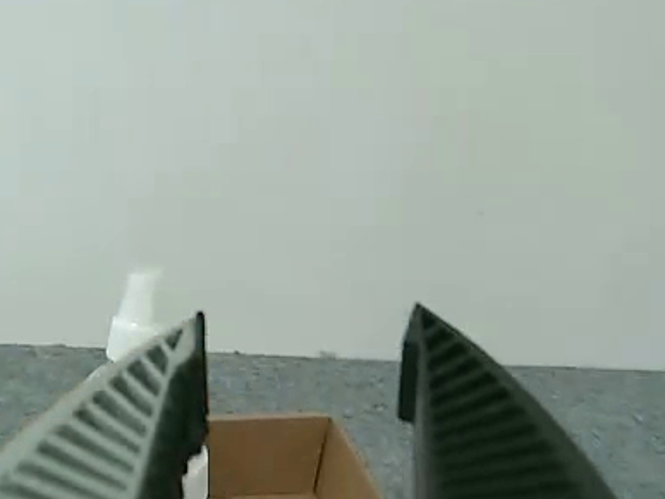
Q: Which sits closer to the camera, the pale wall at (292,43) or the point at (212,301), in this frame?
A: The pale wall at (292,43).
Q: Given 9 inches, is the point at (494,147) nearer the camera than that? Return a boolean.
A: False
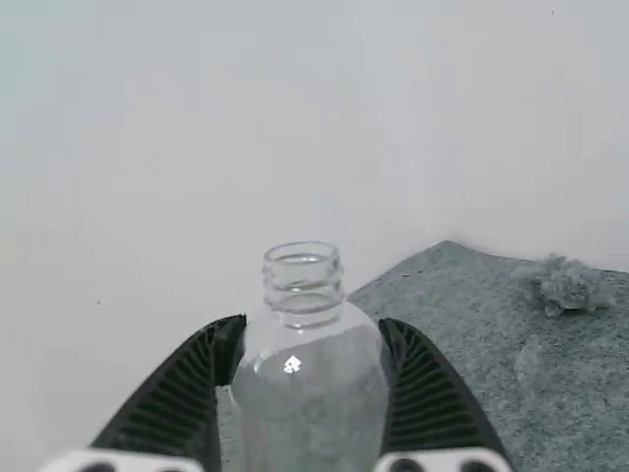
Q: Which sits closer to the camera, the point at (30,343) or the point at (249,224), in this frame?
A: The point at (30,343).
Q: Given 9 inches, is the point at (212,18) nearer the camera than that? Return a boolean.
A: False
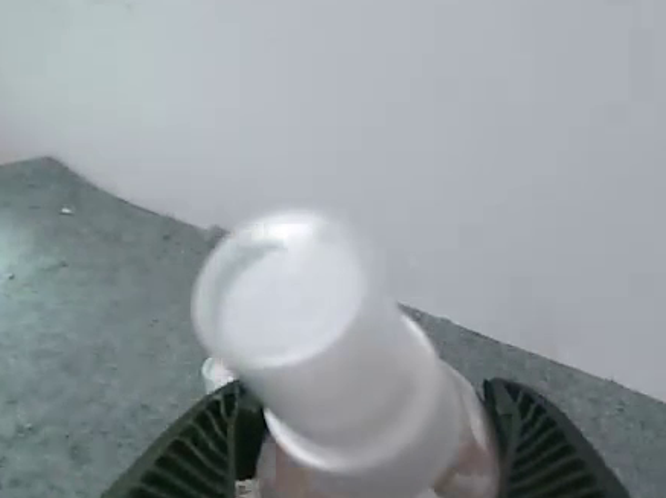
Q: Which sits closer to the camera, the point at (63,276) or the point at (637,79), in this frame?
A: The point at (637,79).
Q: Given 39 inches, is the point at (365,22) nearer the camera than that? Return a boolean.
A: True
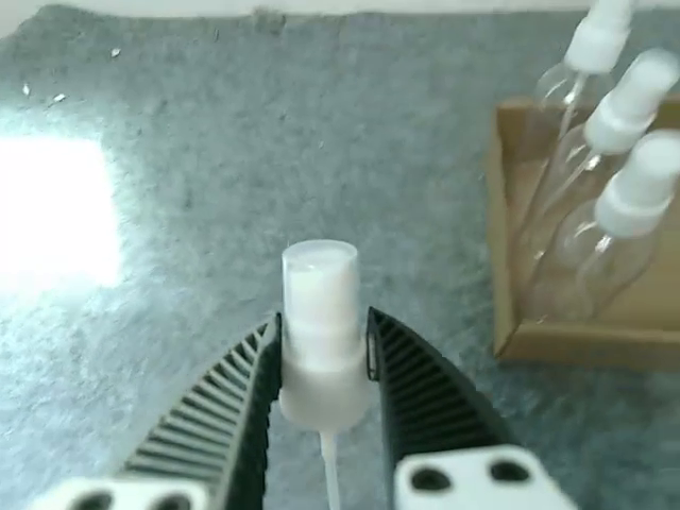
Q: Which sits closer to the camera, the worktop at (214,159) or the point at (584,167), in this frame?
A: The point at (584,167).
Q: Given 11 inches, is the point at (118,102) nearer the camera than that? Return a boolean.
A: False
